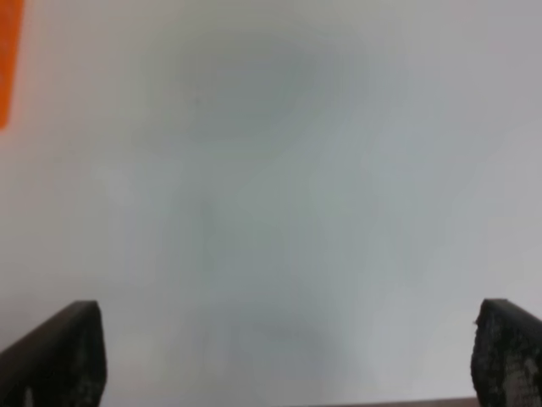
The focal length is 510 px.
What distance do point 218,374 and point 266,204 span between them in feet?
0.412

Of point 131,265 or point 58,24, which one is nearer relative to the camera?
point 131,265

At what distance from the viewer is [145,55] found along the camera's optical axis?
428mm

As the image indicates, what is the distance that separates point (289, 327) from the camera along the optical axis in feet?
1.206

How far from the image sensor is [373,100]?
16.24 inches

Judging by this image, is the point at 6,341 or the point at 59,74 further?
the point at 59,74

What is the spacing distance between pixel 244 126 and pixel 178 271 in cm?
12.4

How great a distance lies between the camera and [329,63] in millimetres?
423

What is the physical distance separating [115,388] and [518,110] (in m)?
0.365

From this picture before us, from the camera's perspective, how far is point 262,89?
417mm

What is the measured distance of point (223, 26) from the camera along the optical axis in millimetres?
435

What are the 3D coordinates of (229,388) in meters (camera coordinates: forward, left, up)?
(0.359, 0.030, -0.127)

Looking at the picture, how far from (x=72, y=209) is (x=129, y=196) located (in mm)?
43

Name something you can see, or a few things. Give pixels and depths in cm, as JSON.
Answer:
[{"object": "table", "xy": [271, 170], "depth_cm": 39.7}]

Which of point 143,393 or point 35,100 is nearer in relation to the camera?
point 143,393

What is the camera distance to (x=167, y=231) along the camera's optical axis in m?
0.384

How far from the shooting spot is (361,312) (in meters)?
0.370

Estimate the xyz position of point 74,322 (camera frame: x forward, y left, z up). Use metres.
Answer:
(0.105, 0.040, -0.024)
